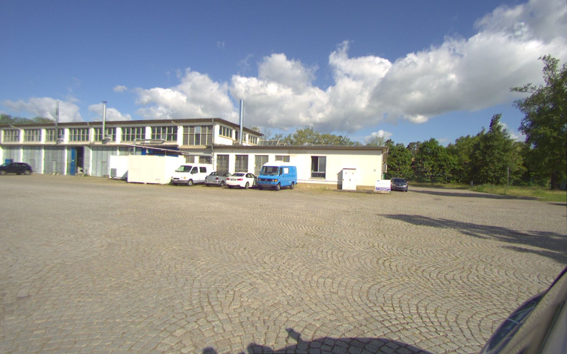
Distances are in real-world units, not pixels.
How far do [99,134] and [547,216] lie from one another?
46.6 metres

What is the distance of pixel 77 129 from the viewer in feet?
145

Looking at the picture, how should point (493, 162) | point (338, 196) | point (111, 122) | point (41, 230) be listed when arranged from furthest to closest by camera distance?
point (493, 162) → point (111, 122) → point (338, 196) → point (41, 230)

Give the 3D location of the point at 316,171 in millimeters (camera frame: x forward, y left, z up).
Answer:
(29953, -3706, 243)

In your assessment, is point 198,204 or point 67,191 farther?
point 67,191

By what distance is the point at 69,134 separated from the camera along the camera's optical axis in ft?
141

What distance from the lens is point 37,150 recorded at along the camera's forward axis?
1768 inches

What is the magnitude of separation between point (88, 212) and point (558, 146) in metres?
32.4

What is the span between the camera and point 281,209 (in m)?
11.8

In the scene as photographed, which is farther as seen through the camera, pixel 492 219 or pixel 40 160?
pixel 40 160

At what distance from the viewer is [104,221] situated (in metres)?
7.67

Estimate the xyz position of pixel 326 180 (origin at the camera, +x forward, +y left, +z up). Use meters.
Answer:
(29.45, -4.71, -0.67)

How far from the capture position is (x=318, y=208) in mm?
12946

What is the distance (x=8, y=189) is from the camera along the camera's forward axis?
16488mm

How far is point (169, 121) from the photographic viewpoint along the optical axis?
36.3 meters

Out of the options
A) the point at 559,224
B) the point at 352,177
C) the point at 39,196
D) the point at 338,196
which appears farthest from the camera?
the point at 352,177

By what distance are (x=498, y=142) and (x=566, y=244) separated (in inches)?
2124

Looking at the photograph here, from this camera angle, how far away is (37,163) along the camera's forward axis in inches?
1766

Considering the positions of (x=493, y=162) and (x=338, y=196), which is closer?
(x=338, y=196)

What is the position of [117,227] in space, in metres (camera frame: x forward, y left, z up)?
(7.06, 3.90, -1.24)

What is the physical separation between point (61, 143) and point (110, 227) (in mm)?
45218

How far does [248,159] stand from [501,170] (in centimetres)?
4742

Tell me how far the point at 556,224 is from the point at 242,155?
86.6ft
